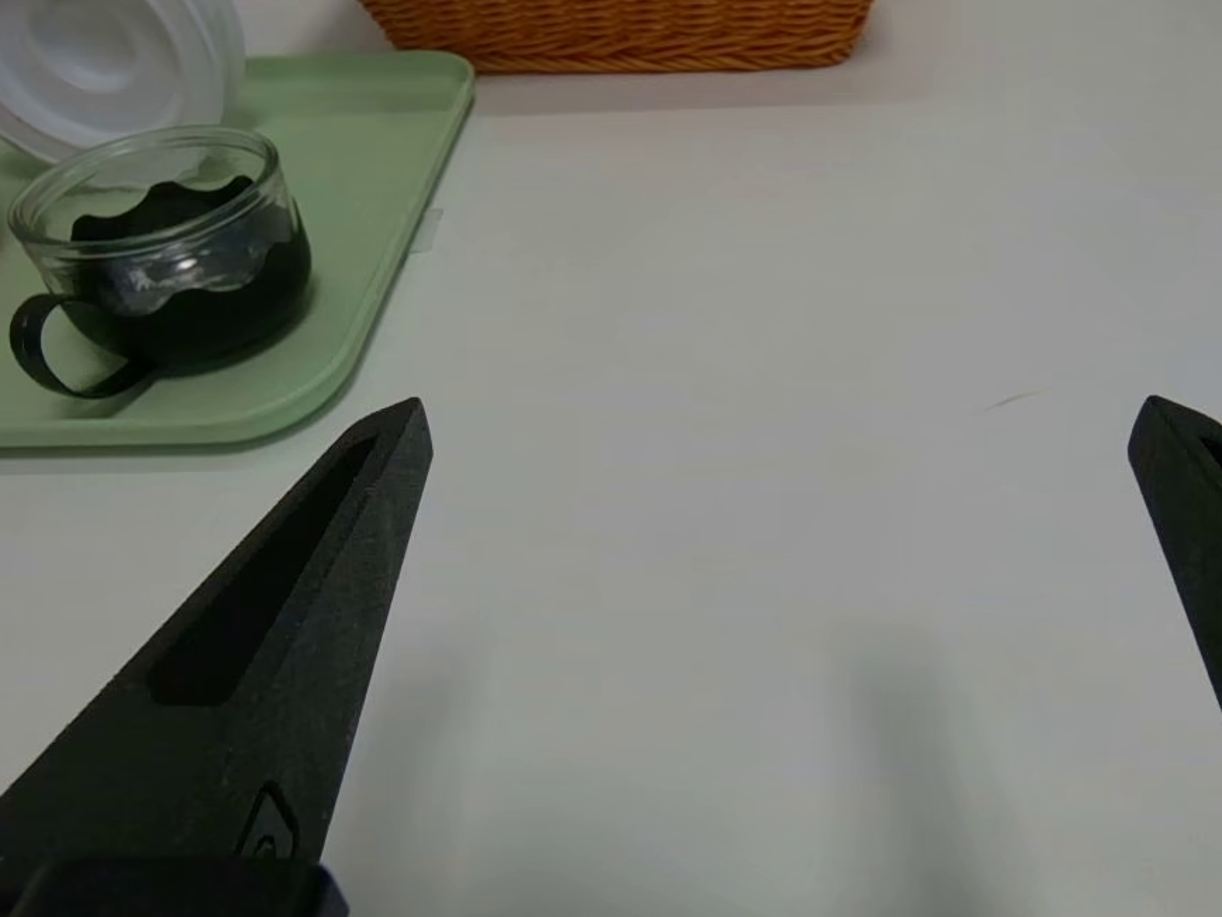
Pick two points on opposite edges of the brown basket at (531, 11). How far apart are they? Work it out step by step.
Actual size ≈ 23.0 cm
Edges: (370, 13), (867, 13)
Apparent size = 867 - 370 = 497 px
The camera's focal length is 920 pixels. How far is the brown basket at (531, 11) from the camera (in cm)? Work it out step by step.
Depth = focal length · actual size / apparent size = 920 · 23.0 / 497 = 42.6 cm
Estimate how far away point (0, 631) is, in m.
0.222
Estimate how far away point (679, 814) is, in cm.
18.5
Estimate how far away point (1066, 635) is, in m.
0.211
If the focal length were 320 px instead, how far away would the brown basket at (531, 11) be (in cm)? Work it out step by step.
Depth = focal length · actual size / apparent size = 320 · 23.0 / 497 = 14.8 cm
